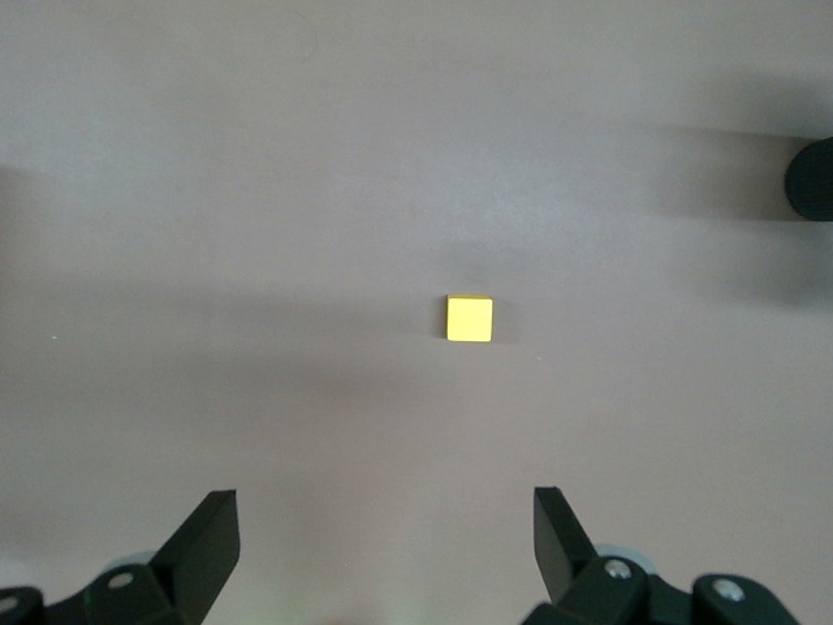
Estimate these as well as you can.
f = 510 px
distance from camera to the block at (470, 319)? About 57.9 cm.
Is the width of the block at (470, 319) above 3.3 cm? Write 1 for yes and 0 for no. 1
